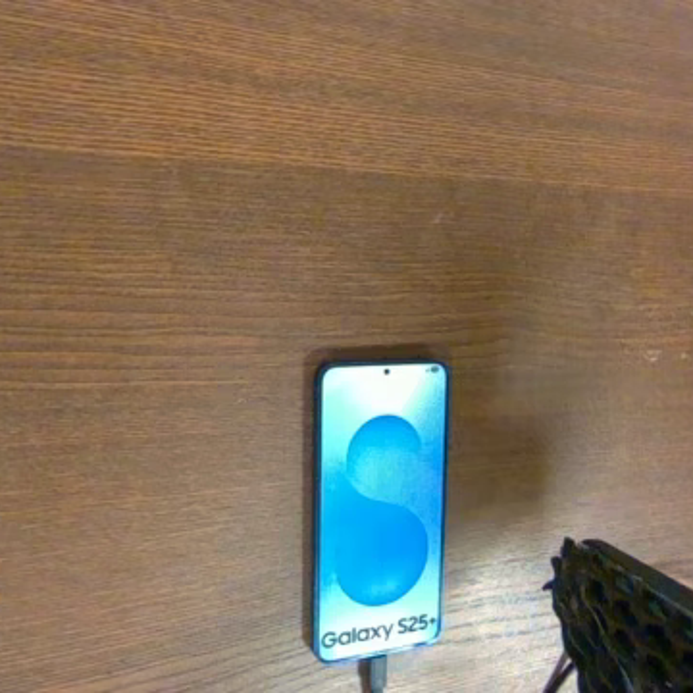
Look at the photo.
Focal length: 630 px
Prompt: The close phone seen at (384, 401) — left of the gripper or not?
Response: No.

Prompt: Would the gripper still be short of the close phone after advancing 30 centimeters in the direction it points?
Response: No.

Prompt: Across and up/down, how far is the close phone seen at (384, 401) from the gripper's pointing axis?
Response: Right: 5.3 centimeters and down: 9.4 centimeters.

